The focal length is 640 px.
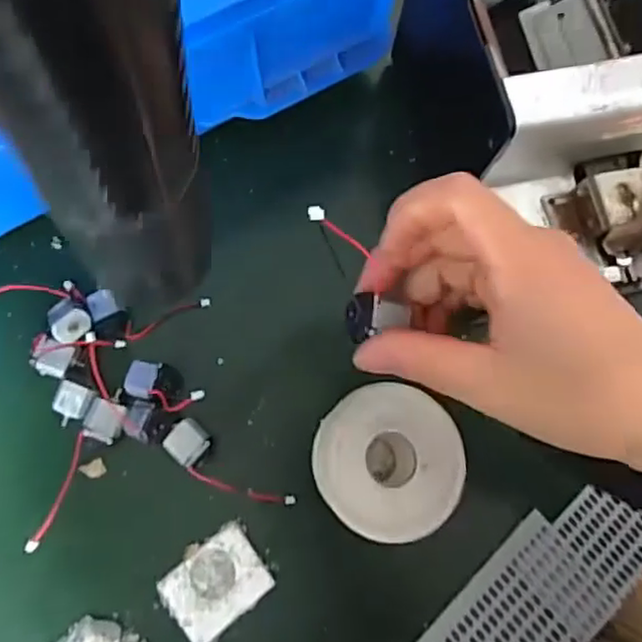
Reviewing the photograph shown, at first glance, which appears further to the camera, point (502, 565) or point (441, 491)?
point (502, 565)

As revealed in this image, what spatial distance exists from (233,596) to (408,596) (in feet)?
0.367

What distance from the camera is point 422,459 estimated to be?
0.301 meters

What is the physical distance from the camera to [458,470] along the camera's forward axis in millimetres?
301

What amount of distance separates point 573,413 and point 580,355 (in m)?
0.019

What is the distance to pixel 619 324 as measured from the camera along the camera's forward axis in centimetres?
22.3

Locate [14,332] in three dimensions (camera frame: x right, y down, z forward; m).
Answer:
(-0.175, 0.002, 0.368)

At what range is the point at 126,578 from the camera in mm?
350

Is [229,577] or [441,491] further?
[229,577]

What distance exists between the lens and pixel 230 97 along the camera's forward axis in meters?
0.337

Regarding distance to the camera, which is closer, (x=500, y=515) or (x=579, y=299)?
(x=579, y=299)

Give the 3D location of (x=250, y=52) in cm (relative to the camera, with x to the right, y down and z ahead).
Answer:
(-3.6, -13.8, 30.2)

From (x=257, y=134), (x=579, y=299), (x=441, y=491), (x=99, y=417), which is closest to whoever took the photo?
(x=579, y=299)

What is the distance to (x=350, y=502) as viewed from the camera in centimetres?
29.7

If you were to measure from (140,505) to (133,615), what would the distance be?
4.8cm

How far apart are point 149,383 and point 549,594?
0.224m

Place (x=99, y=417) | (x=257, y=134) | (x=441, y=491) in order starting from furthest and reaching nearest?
1. (x=257, y=134)
2. (x=99, y=417)
3. (x=441, y=491)

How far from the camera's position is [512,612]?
0.351 metres

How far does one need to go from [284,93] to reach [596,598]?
0.304m

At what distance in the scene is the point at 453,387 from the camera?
0.753 feet

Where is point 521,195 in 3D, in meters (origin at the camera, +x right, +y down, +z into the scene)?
(0.098, -0.065, 0.311)

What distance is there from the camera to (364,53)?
0.353 metres

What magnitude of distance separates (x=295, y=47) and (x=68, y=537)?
282 millimetres
